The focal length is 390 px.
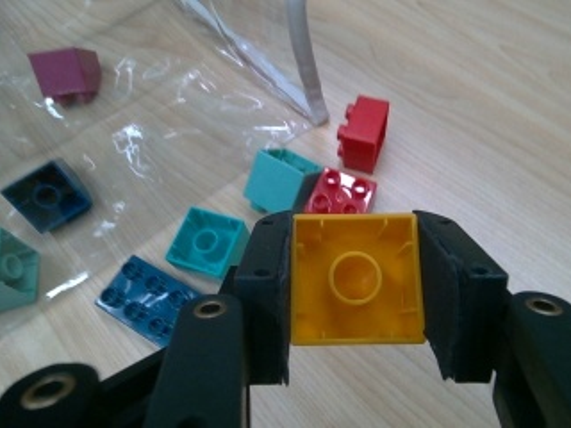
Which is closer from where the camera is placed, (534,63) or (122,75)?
(534,63)

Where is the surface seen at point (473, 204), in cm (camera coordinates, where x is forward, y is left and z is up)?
(21.4, -10.8, 0.6)

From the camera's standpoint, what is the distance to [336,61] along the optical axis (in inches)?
10.95

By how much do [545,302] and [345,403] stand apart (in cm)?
13.7

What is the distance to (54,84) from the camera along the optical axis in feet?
0.910

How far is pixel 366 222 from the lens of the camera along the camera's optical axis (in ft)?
0.312

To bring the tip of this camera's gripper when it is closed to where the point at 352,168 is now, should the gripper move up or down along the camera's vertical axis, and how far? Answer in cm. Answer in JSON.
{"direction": "up", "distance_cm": 3.4}

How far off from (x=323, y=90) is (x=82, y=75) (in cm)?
16.7

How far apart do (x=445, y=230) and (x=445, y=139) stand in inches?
6.70

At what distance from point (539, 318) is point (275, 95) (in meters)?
0.238

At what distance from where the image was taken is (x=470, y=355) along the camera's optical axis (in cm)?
7.2

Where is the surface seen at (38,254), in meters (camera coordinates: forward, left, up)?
(0.236, 0.142, -0.023)

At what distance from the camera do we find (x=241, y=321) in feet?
0.217

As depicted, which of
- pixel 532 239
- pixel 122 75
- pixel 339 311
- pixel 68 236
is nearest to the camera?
pixel 339 311

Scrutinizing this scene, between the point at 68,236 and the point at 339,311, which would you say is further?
the point at 68,236

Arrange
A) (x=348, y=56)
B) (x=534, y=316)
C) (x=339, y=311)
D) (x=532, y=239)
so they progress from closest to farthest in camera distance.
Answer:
(x=534, y=316) → (x=339, y=311) → (x=532, y=239) → (x=348, y=56)

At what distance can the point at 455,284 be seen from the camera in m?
0.071

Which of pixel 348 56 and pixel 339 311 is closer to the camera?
pixel 339 311

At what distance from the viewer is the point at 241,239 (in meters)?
0.206

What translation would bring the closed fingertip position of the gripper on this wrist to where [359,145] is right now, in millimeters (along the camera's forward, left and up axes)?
(101, -23, 45)

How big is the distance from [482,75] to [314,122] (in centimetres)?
12.1

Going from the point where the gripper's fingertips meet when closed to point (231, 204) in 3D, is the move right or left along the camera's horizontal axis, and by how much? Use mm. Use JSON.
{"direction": "left", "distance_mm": 51}

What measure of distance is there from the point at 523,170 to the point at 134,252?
0.765 ft

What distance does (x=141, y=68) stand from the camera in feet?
0.985

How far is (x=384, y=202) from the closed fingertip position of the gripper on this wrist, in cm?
11.9

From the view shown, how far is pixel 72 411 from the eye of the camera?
53mm

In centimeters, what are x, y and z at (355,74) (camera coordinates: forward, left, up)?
(27.0, -5.0, 9.9)
